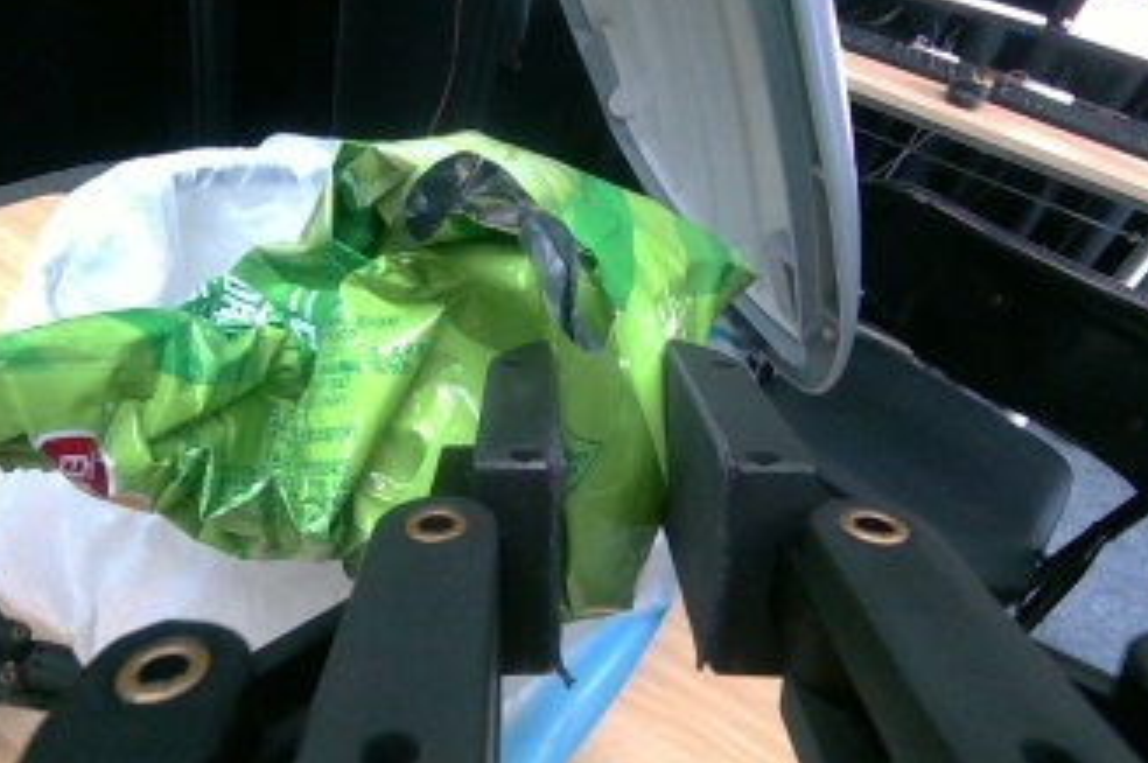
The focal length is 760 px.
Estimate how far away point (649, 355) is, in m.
0.100
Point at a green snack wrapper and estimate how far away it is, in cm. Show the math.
Pixel: (253, 411)
Opposite edges: (233, 550), (385, 143)
Apparent span = sqrt((385 - 233)^2 + (550 - 143)^2) = 434 px
Actual span: about 6.2 cm
Distance = focal length * actual span / apparent span = 760 * 6.2 / 434 = 10.9 cm
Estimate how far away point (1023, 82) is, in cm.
135.0
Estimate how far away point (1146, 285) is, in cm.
143.1
